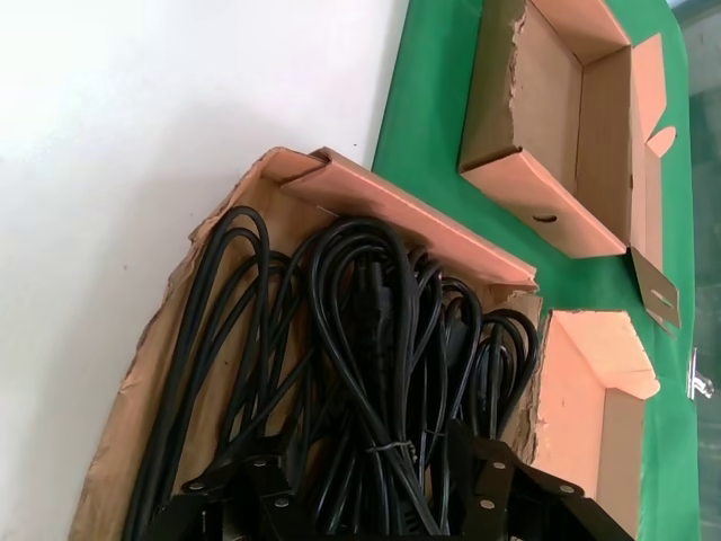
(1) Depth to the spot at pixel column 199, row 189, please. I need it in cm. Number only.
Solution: 21.6
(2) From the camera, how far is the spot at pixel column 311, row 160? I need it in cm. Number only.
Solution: 19.9
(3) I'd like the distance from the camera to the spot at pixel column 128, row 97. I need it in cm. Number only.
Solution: 20.1
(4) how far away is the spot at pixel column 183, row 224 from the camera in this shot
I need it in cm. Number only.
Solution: 20.8
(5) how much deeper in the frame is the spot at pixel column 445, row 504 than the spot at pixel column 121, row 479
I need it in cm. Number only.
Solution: 7.8
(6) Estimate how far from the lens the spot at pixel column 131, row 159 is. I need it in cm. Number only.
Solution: 19.8
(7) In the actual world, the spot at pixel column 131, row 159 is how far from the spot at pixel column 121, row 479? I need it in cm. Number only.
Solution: 13.3
